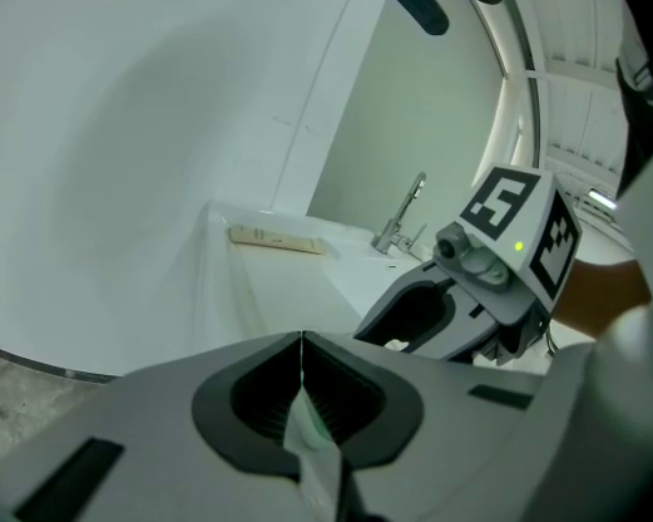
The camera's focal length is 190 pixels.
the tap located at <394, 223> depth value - 0.558 metres.
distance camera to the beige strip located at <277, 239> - 0.356 metres.
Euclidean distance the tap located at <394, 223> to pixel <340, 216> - 0.267 metres.
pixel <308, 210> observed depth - 0.674 metres.
